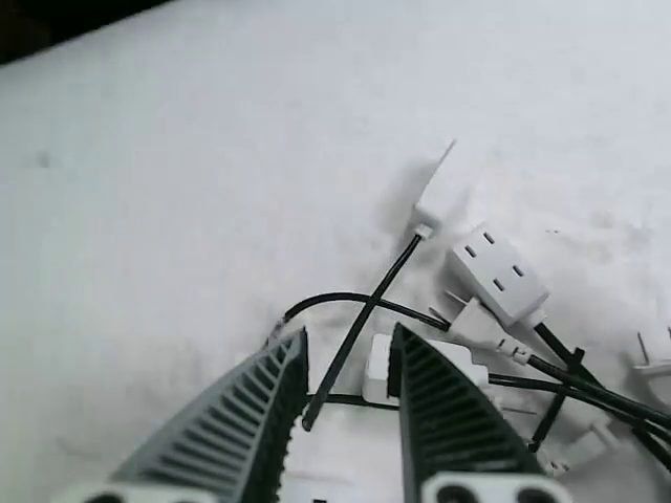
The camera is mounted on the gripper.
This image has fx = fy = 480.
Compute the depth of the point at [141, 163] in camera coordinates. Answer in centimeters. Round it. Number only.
27

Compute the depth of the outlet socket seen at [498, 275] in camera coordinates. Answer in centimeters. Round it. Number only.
22

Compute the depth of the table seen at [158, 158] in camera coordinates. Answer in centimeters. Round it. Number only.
27

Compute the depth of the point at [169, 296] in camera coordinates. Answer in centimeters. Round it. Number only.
25

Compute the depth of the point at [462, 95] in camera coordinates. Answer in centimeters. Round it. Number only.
26

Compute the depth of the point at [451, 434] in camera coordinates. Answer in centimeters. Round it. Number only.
9

